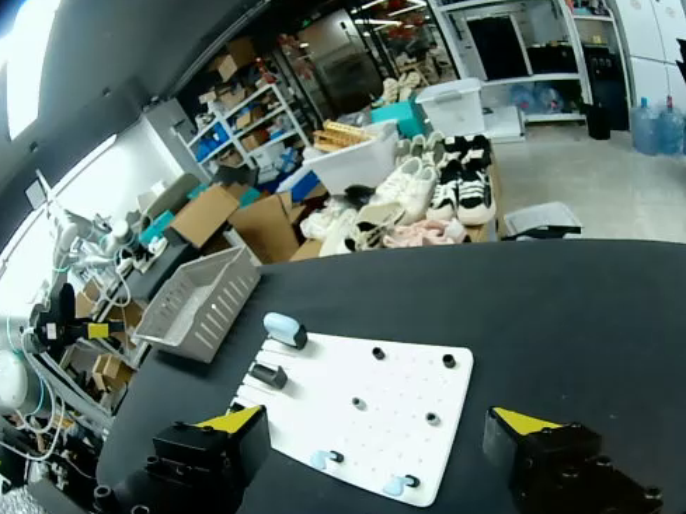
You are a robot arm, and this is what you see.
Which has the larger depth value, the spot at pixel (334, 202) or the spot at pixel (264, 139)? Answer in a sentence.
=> Between the spot at pixel (334, 202) and the spot at pixel (264, 139), the greater distance from the camera belongs to the spot at pixel (264, 139).
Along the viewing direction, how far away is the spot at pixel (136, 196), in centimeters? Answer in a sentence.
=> The distance between the lens and the spot at pixel (136, 196) is 386.8 centimetres.
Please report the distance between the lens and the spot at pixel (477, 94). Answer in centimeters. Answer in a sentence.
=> In camera coordinates, the spot at pixel (477, 94) has a depth of 108.7 centimetres.
